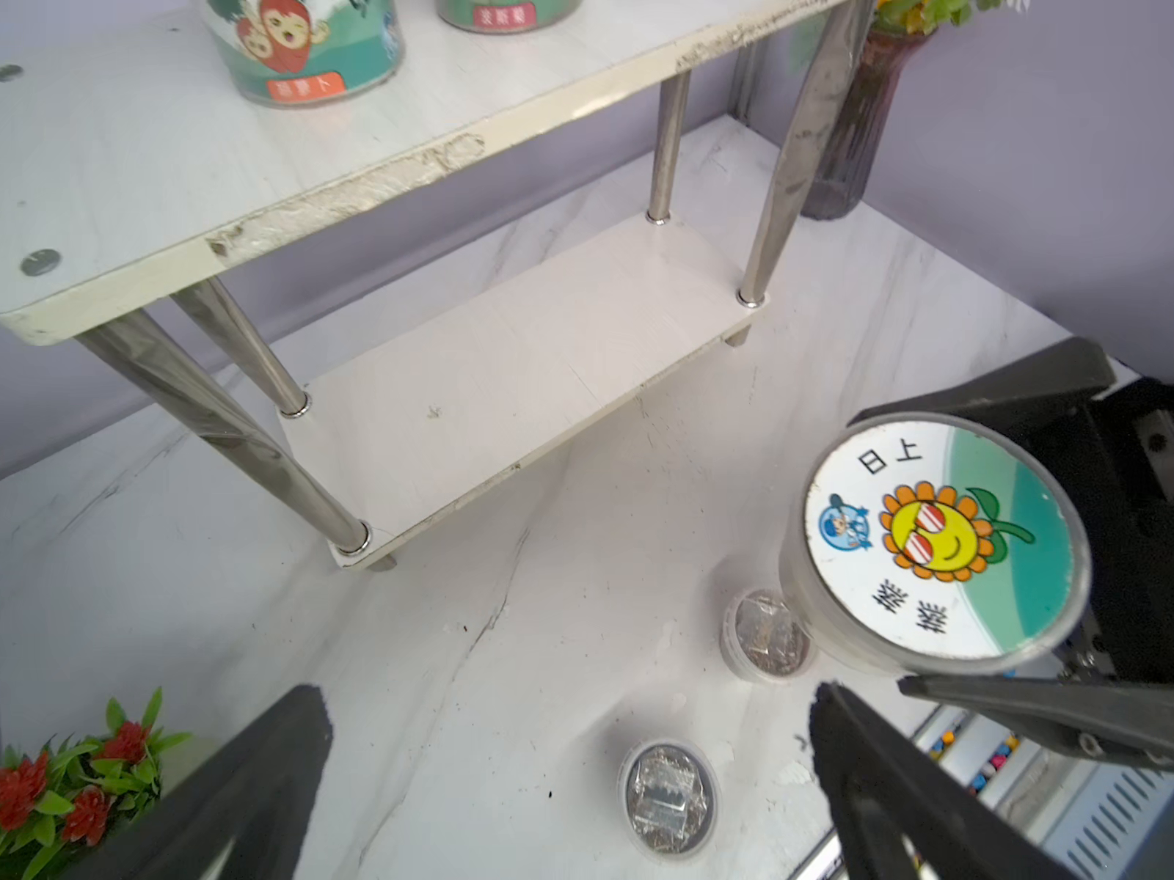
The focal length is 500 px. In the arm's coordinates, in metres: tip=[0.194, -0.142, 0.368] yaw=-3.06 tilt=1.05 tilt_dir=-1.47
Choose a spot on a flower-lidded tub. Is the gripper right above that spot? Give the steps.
Flower-lidded tub: pixel (300, 50)
Where the gripper would land: (589, 762)
Gap right in the image: about -0.113 m
Gap up in the image: about 0.228 m
Image right, in the arm's axes = (cos(yaw), sin(yaw)) = (cos(-3.06), sin(-3.06)) = (-0.997, -0.082)
Image up, in the arm's axes = (-sin(yaw), cos(yaw)) = (0.082, -0.997)
Move = gap right * image right + gap up * image up = -0.113 * (-0.997, -0.082) + 0.228 * (0.082, -0.997) = (0.131, -0.218) m
New position = tip + move = (0.194, -0.142) + (0.131, -0.218) = (0.325, -0.360) m
Length of the move = sqrt(0.131^2 + (-0.218)^2) = 0.254 m
Lined up (within 0.02 m)? 0.254 >= 0.02, so no
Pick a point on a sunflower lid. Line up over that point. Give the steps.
Sunflower lid: pixel (946, 533)
Where the gripper would land: (589, 762)
Gap right in the image: about 0.122 m
Gap up in the image: about 0.053 m
Image right, in the arm's axes = (cos(yaw), sin(yaw)) = (cos(-3.06), sin(-3.06)) = (-0.997, -0.082)
Image up, in the arm's axes = (-sin(yaw), cos(yaw)) = (0.082, -0.997)
Move = gap right * image right + gap up * image up = 0.122 * (-0.997, -0.082) + 0.053 * (0.082, -0.997) = (-0.117, -0.063) m
New position = tip + move = (0.194, -0.142) + (-0.117, -0.063) = (0.077, -0.205) m
Length of the move = sqrt((-0.117)^2 + (-0.063)^2) = 0.133 m
Lined up to begin with (within 0.02 m)? 0.133 >= 0.02, so no
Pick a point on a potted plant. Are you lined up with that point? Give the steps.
Potted plant: pixel (36, 817)
Where the gripper would land: (589, 762)
Gap right in the image: about -0.288 m
Gap up in the image: about -0.026 m
Image right, in the arm's axes = (cos(yaw), sin(yaw)) = (cos(-3.06), sin(-3.06)) = (-0.997, -0.082)
Image up, in the arm's axes = (-sin(yaw), cos(yaw)) = (0.082, -0.997)
Move = gap right * image right + gap up * image up = -0.288 * (-0.997, -0.082) + (-0.026) * (0.082, -0.997) = (0.285, 0.050) m
New position = tip + move = (0.194, -0.142) + (0.285, 0.050) = (0.479, -0.092) m
Length of the move = sqrt(0.285^2 + 0.050^2) = 0.289 m
Lined up (within 0.02 m)? 0.289 >= 0.02, so no
